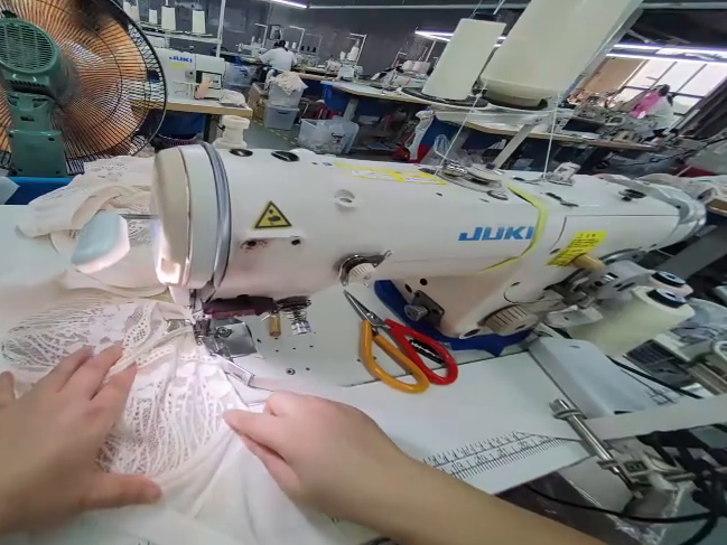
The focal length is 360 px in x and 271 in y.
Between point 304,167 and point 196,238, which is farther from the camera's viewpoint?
point 304,167

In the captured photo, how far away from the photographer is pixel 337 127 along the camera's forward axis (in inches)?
133.96

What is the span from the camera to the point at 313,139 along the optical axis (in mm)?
3290

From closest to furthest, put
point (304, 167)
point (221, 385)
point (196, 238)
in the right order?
1. point (196, 238)
2. point (304, 167)
3. point (221, 385)

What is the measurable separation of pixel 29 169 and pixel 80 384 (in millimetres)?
600

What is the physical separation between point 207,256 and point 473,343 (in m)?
0.36

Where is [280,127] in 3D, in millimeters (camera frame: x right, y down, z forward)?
(-965, -2294, 3980)

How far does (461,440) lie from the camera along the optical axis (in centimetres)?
35.6

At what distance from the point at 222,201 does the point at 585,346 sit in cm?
48.9

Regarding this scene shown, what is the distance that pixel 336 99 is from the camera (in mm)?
3503

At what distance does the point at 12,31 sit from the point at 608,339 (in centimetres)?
95.7

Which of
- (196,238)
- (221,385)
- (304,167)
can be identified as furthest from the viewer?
(221,385)

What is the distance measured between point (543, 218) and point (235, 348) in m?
0.29

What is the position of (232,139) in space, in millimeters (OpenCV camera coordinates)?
(-76, -105, 191)

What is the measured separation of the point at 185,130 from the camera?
169.0cm

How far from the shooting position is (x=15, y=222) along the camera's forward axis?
1.126 ft

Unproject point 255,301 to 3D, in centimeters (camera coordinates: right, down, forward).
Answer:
(-7.4, 2.7, 23.8)

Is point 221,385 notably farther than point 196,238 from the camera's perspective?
Yes

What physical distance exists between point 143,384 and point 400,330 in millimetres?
281

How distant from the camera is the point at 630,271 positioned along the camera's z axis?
1.310ft

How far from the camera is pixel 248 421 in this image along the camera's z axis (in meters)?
0.25

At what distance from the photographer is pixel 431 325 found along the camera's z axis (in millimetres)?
441
